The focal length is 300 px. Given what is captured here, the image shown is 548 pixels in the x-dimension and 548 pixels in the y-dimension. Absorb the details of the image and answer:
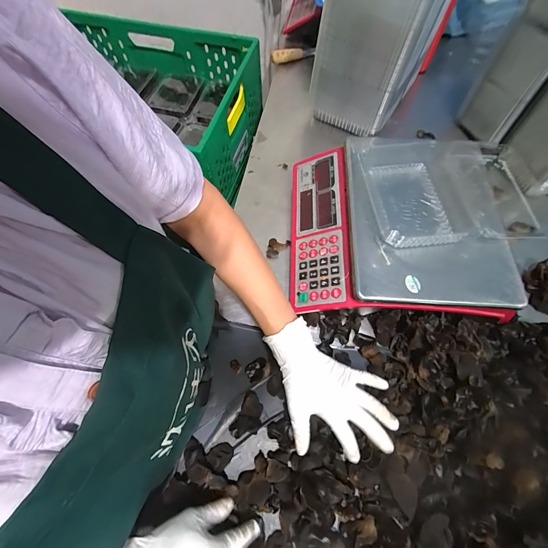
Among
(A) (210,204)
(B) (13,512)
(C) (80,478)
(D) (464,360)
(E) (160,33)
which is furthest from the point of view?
(E) (160,33)

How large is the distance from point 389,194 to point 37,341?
459mm

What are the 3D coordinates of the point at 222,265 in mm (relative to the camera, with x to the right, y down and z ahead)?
(-63, -10, 368)

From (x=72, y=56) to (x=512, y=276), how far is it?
508mm

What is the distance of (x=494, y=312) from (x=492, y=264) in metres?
0.068

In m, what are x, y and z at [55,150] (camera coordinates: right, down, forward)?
(-0.125, -0.070, 0.171)

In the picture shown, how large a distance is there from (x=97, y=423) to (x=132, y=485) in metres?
0.104

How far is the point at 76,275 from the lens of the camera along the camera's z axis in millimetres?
176

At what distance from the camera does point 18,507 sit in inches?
6.39

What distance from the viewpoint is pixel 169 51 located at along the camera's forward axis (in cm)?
78.5

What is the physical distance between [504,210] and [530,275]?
167 millimetres

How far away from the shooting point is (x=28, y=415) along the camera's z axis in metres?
0.163

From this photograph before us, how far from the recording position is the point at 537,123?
21.93 inches

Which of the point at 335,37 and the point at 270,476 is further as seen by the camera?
the point at 335,37

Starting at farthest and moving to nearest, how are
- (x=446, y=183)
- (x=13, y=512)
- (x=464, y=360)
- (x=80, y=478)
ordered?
(x=446, y=183) → (x=464, y=360) → (x=80, y=478) → (x=13, y=512)

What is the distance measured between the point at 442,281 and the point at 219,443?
372mm

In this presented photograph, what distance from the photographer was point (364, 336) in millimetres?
467

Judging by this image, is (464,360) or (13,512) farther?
(464,360)

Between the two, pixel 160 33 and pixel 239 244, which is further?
pixel 160 33

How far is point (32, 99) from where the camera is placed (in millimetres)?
170

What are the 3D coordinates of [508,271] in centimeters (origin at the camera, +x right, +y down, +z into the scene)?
(31.5, -0.4, 40.1)

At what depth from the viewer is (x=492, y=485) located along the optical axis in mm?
354

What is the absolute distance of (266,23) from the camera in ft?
3.271
